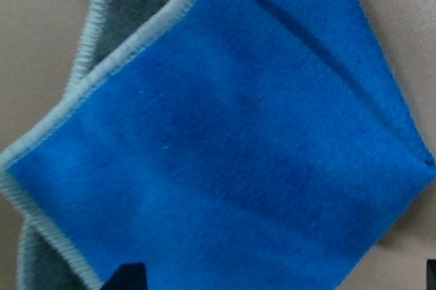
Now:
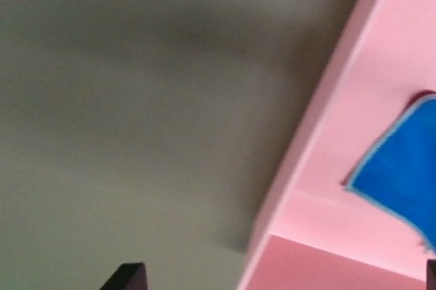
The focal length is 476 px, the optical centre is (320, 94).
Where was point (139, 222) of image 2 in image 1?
out of view
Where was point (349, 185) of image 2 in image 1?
out of view
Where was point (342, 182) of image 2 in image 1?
out of view
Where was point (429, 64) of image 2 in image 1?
out of view
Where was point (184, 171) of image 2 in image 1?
out of view
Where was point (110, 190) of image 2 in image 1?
out of view
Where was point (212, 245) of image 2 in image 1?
out of view
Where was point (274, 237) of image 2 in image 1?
out of view
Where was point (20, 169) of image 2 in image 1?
out of view
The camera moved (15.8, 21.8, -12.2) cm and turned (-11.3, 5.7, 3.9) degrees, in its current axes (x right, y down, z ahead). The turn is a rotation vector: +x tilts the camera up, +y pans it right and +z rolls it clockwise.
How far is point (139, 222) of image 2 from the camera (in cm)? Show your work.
Match in image 1: out of view, so can't triangulate
Depth ≈ 45.8 cm
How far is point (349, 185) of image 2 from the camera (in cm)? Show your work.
Match in image 1: out of view, so can't triangulate
Depth ≈ 43.8 cm
